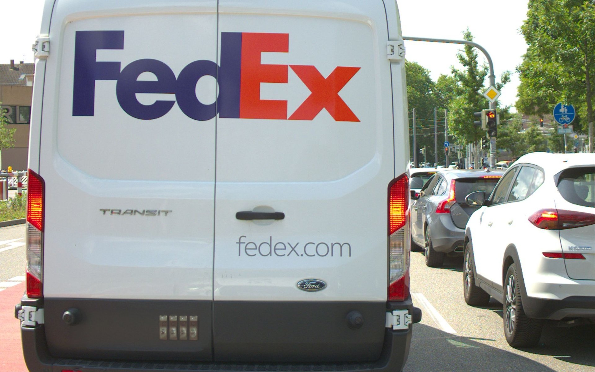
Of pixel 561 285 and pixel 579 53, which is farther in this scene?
pixel 579 53

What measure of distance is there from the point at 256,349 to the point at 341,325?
0.43 m

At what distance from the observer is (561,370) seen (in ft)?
26.3

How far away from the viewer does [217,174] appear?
518 cm

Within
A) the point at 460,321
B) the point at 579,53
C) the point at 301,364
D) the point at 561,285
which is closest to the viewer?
the point at 301,364

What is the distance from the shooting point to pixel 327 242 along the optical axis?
5139 mm

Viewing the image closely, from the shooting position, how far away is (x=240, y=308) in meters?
5.10

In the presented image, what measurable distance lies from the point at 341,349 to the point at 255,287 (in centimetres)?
51

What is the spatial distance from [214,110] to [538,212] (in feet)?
14.0

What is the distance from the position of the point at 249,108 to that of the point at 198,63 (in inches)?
13.6

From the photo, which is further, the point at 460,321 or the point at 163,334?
the point at 460,321

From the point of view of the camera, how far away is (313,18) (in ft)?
17.1

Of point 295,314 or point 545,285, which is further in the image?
point 545,285

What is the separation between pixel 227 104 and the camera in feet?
17.0

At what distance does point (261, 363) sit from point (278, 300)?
0.31 m

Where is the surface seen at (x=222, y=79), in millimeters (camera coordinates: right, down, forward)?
(-359, -502, 5205)

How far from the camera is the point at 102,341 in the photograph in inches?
203

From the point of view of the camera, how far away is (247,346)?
5081mm

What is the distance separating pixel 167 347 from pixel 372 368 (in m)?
1.00

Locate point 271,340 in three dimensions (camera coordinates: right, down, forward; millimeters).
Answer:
(-116, 754, 5096)

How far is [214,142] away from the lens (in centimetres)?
522

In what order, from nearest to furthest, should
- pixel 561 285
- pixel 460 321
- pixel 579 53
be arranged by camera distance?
pixel 561 285 → pixel 460 321 → pixel 579 53

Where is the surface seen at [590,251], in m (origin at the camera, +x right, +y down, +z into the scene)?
(2.25, 0.52, 8.10)
